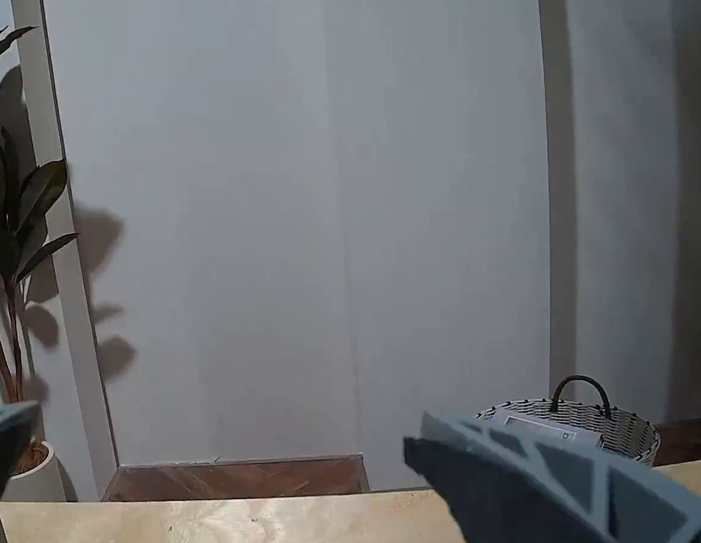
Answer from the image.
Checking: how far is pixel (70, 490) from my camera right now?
161 centimetres
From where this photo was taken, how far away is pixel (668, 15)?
163 centimetres
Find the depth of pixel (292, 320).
174 centimetres
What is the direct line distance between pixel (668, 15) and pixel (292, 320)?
136 centimetres
